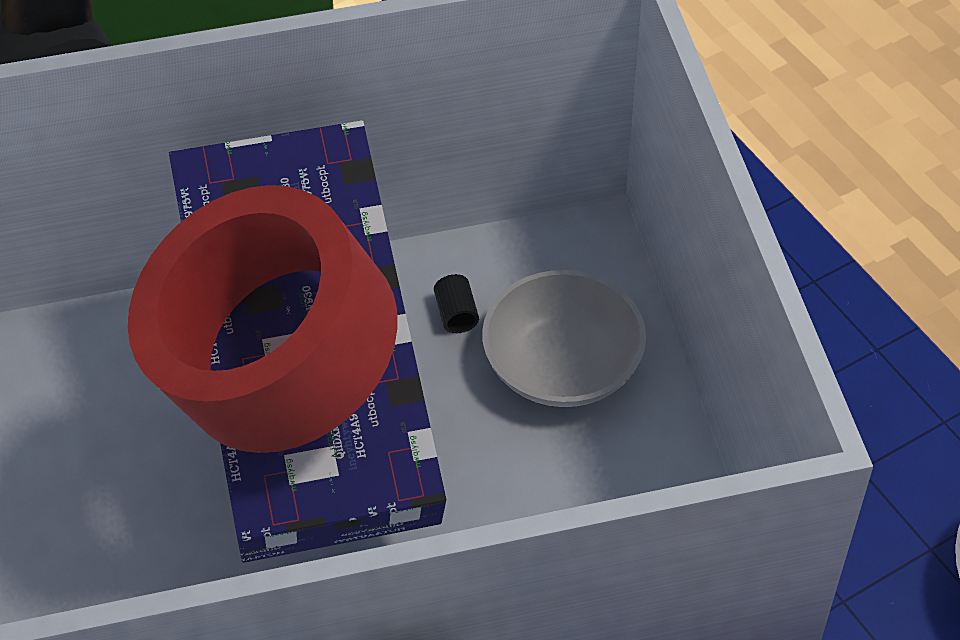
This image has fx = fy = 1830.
### How far does the camera sit from the bowl at (564,337)? Tell me briefly.
The bowl at (564,337) sits about 37 inches away.

### which one closer to camera, the cap at (456,303) or the point at (299,505)? Tell me briefly.
Going with the point at (299,505).

### What is the depth value of the point at (199,503)? Tell me briefly.
Estimated at 35 inches.

### How far is the cap at (456,303) to the bowl at (564,337)? Tell me briefly.
About 2 inches apart.

### Say the depth of the point at (44,338). Tell me briefly.
Close to 38 inches.

